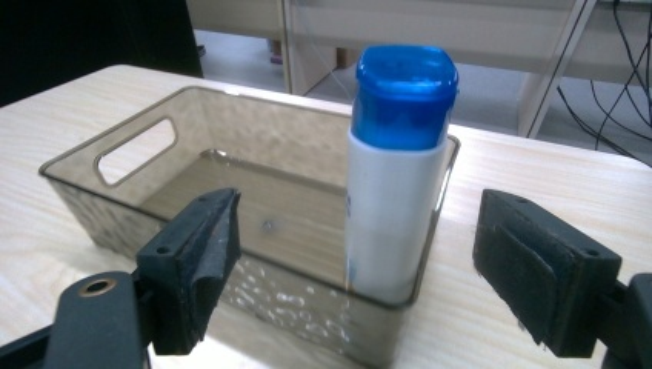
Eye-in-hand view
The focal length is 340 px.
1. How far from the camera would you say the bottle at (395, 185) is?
4.4in.
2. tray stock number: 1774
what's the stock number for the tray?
1774
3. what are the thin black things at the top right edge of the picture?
cables
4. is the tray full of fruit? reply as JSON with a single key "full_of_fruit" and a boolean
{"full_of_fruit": false}
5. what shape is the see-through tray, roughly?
rectangular, rounded corners
